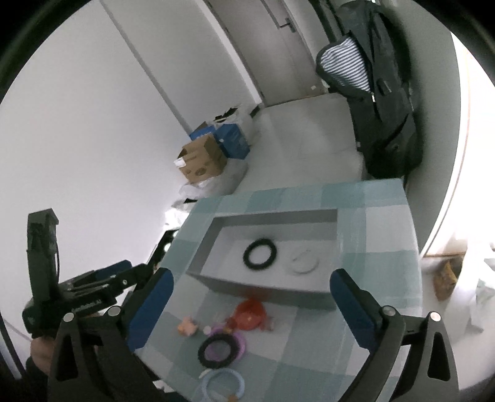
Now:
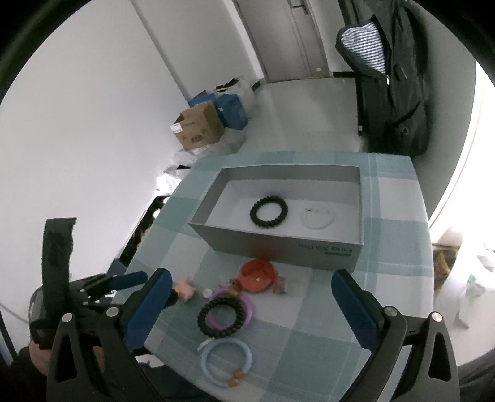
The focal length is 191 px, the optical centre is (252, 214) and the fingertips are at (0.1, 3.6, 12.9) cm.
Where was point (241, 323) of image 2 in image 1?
[235, 356]
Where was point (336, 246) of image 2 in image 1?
[317, 293]
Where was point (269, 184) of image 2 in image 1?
[260, 228]
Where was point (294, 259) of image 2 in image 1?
[281, 300]
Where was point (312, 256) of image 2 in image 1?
[297, 298]
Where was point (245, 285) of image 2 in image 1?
[239, 323]
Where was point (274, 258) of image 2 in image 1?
[263, 299]
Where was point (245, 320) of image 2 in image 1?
[238, 353]
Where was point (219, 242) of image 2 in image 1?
[216, 285]
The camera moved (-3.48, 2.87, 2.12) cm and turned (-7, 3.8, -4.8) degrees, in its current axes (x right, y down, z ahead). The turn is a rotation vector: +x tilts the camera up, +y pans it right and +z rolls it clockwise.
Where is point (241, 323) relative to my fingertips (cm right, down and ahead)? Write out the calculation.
Same point in image 1: (235, 356)
Lens distortion: too large to triangulate
Depth ≈ 16.7 cm
Right of the camera ≈ -1.1 cm
Down from the camera ≈ 10.7 cm
Offset = (right, down, depth) - fingertips = (-1.1, 10.7, 16.7) - (0.1, 3.6, 12.9) = (-1.2, 7.1, 3.8) cm
Between the fingers? no
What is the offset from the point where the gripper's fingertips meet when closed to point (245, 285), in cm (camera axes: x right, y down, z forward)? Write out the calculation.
Same point in image 1: (239, 323)
Lens distortion: too large to triangulate
Depth ≈ 20.2 cm
Right of the camera ≈ -0.8 cm
Down from the camera ≈ 7.9 cm
Offset = (right, down, depth) - fingertips = (-0.8, 7.9, 20.2) - (0.1, 3.6, 12.9) = (-0.9, 4.3, 7.3) cm
Between the fingers? no
